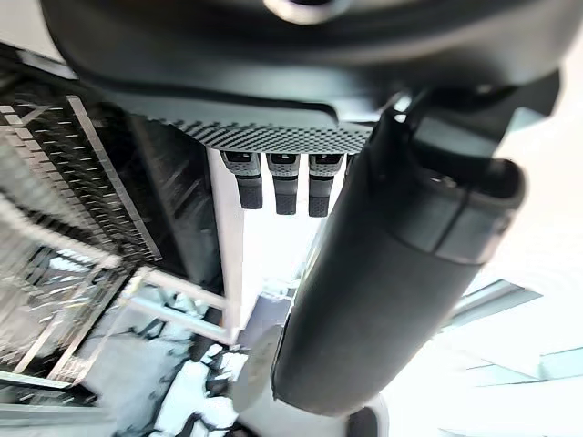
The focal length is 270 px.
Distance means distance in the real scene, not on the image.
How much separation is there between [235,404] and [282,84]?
0.233m

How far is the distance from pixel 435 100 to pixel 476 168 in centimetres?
1.3

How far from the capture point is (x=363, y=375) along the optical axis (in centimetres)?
6.9

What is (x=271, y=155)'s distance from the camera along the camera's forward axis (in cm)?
13.5

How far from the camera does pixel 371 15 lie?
36 millimetres

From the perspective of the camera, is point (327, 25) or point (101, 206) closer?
point (327, 25)

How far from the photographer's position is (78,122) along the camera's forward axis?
35.1 cm

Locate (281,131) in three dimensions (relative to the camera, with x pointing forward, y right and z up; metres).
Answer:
(0.078, -0.007, 0.029)

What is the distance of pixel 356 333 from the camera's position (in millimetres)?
62

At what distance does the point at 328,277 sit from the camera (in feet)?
0.199

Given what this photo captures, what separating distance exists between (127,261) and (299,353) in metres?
0.773

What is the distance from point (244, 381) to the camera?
0.218m

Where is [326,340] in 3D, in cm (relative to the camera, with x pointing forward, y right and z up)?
(6.7, 0.5, -2.7)

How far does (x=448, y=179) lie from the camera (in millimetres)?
46

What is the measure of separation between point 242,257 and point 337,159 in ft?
1.082

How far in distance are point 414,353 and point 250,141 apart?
0.078 m

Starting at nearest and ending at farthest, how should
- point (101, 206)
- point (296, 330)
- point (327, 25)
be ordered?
point (327, 25) < point (296, 330) < point (101, 206)

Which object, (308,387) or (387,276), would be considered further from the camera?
(308,387)

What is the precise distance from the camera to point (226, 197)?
0.309 m

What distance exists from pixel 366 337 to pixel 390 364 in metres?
0.011

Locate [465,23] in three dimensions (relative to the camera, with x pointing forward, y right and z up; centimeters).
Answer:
(3.6, 2.1, 2.8)

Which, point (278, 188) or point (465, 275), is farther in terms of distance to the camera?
point (278, 188)

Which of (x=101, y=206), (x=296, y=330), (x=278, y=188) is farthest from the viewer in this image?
(x=101, y=206)
